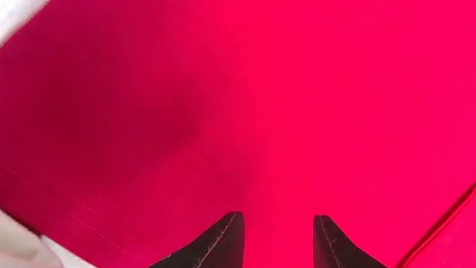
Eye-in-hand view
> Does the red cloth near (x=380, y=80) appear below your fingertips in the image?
No.
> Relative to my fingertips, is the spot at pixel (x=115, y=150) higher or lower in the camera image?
Higher.
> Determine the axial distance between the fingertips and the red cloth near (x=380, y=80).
4.7 inches.
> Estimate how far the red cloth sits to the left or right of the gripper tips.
2.3 inches right.
